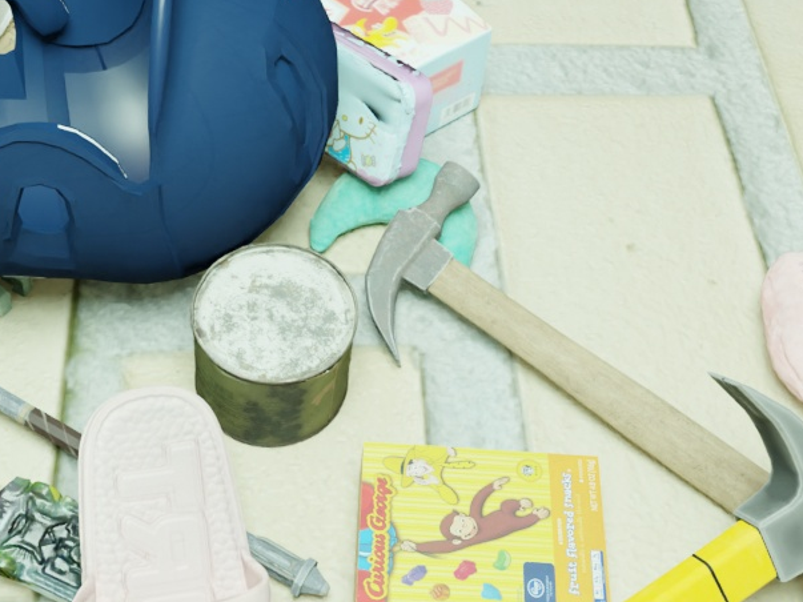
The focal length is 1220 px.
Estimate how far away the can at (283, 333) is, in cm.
68.3
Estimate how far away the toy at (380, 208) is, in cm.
77.8
